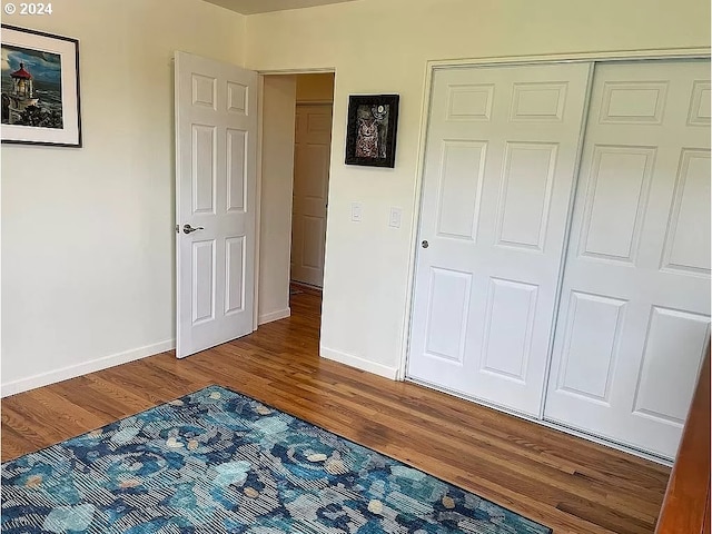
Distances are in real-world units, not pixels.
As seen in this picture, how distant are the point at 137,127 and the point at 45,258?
958 millimetres

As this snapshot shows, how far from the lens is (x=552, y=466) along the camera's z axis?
247 cm

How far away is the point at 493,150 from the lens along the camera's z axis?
2.83 meters

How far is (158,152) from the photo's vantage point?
131 inches

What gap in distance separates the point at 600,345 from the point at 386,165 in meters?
1.57

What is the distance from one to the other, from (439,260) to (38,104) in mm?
2340

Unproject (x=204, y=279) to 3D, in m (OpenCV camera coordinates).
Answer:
(-1.04, 0.09, 3.54)

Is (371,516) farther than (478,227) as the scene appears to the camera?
No

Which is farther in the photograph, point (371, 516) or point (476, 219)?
point (476, 219)

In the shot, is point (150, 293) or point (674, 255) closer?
point (674, 255)

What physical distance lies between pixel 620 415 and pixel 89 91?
3.37 meters

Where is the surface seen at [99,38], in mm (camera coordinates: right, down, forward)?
(-1443, -1286, 2895)

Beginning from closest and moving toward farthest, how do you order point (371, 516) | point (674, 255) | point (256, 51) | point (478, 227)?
point (371, 516), point (674, 255), point (478, 227), point (256, 51)

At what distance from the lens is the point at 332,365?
139 inches

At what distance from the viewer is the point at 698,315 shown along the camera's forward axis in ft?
7.91

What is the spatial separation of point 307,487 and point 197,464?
514 mm

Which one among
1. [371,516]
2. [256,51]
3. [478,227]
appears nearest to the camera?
[371,516]

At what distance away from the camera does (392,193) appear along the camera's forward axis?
319 centimetres

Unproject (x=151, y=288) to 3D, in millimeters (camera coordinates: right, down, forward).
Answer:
(-1371, 146, 3455)

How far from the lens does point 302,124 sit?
552cm

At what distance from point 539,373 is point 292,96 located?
2.81m

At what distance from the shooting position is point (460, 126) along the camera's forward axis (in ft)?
9.58

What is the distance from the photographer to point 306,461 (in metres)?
2.36
